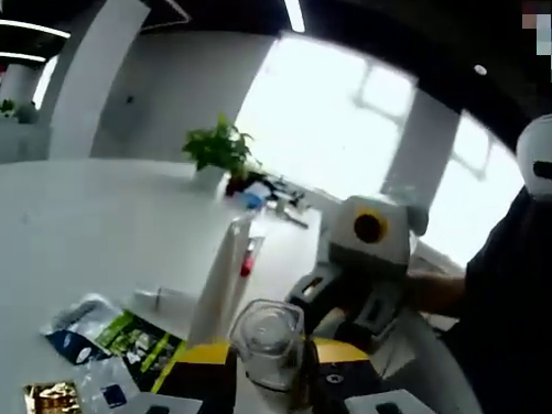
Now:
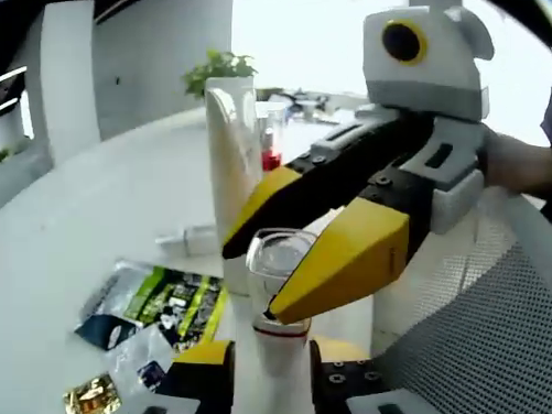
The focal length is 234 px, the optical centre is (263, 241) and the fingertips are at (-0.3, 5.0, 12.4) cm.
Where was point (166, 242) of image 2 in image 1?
[142, 294]
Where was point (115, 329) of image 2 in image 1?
[84, 349]
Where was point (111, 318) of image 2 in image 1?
[83, 339]
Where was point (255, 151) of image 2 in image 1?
[240, 260]
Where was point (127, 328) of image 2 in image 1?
[95, 352]
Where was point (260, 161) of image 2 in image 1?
[240, 268]
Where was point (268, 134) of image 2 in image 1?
[249, 250]
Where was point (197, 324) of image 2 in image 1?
[156, 368]
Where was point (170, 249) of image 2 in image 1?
[142, 299]
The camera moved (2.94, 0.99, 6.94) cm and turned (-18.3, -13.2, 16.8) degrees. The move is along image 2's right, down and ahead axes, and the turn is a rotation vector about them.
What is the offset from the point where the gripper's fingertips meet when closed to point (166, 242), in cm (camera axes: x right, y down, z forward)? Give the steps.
In image 1: (142, 294)
Lens distortion: too large to triangulate
Depth by eye ≈ 25.1 cm
Right of the camera ≈ -11.1 cm
Down from the camera ≈ 0.2 cm
Offset = (right, down, depth) - fingertips = (-11.1, 0.2, 25.1) - (-0.3, 5.0, 12.4) = (-10.8, -4.8, 12.7) cm
Would the fingertips close on that exact spot? no
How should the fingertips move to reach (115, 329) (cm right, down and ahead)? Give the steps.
In image 1: (84, 349)
Lens distortion: too large to triangulate
Depth by eye ≈ 18.0 cm
Right of the camera ≈ -14.3 cm
Down from the camera ≈ 8.5 cm
Offset = (right, down, depth) - fingertips = (-14.3, 8.5, 18.0) - (-0.3, 5.0, 12.4) = (-14.0, 3.5, 5.6) cm
Would the fingertips close on that exact spot? no
